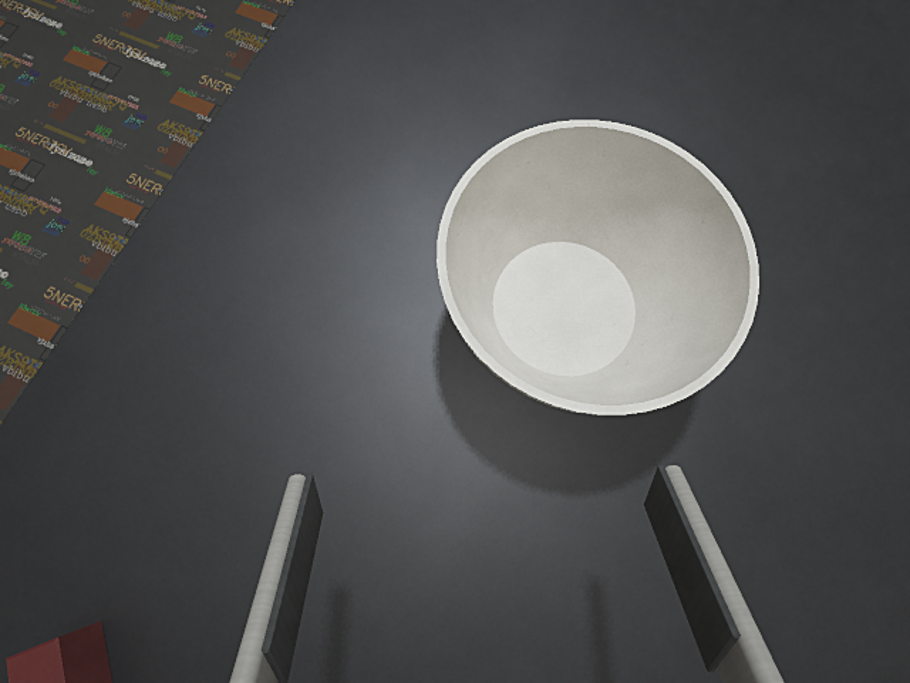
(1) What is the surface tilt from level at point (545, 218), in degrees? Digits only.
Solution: 61
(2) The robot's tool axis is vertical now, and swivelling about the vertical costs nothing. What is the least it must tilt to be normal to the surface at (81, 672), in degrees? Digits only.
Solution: 90
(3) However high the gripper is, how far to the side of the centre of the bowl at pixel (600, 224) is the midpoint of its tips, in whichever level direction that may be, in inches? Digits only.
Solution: 3.6
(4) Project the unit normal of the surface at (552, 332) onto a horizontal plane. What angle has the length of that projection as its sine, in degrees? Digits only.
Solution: 0
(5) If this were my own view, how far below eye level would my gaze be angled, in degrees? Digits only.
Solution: 74
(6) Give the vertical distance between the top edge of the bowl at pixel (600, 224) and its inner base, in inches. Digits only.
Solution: 2.1
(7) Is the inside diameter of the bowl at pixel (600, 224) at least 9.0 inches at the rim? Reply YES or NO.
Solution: NO
